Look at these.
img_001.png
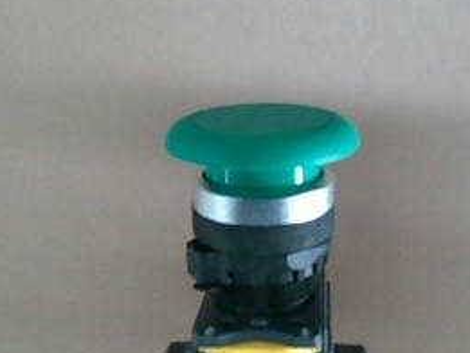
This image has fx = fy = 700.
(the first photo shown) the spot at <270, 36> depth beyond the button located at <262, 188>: 17.7 cm
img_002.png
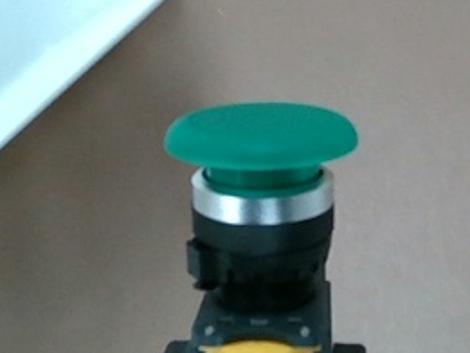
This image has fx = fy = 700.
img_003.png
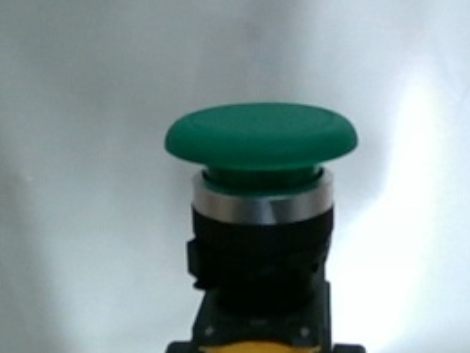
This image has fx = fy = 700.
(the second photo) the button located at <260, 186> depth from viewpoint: 13.9 cm
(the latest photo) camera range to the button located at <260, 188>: 13.9 cm
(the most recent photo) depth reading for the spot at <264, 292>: 14.0 cm
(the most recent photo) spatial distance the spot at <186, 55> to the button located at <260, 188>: 10.4 cm
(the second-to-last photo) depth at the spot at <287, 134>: 14.3 cm
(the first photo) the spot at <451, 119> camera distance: 31.3 cm
